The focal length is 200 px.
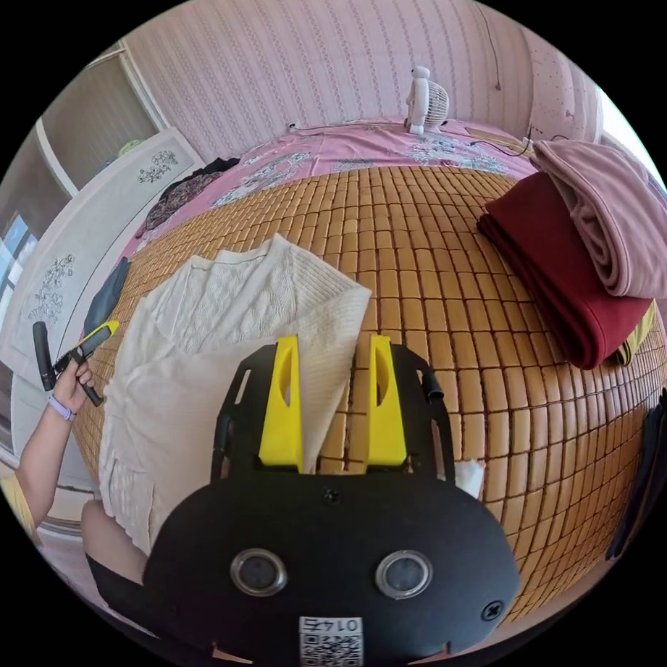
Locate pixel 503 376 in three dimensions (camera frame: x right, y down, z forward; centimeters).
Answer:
(15.2, 3.8, 14.2)

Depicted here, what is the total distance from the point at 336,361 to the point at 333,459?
8.3 cm

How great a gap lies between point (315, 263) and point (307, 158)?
552mm

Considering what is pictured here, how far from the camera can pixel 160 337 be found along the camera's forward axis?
261 millimetres

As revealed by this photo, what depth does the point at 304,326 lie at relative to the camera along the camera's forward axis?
0.203m

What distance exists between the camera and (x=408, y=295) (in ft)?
0.659

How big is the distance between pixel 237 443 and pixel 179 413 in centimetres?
20.0

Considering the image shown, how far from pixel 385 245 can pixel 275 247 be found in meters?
0.154

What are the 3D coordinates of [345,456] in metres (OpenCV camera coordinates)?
(0.010, 0.098, 0.145)

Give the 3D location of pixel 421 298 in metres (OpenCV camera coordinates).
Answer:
(0.090, -0.036, 0.196)

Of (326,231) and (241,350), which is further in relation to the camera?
(326,231)

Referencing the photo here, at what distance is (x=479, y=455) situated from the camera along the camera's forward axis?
12.0 cm

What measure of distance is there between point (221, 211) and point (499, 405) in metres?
0.693

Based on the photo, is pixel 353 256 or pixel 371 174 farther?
pixel 371 174

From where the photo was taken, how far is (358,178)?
1.168 feet

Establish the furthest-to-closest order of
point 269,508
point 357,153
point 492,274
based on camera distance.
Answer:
1. point 357,153
2. point 492,274
3. point 269,508

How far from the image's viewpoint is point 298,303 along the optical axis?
0.220 meters

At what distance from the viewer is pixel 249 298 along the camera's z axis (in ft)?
0.799

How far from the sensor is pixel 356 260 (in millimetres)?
239

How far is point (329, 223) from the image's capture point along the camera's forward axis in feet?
0.959

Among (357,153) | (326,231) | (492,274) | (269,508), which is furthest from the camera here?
(357,153)

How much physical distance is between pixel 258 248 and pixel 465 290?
29.4 cm

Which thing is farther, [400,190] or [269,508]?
[400,190]
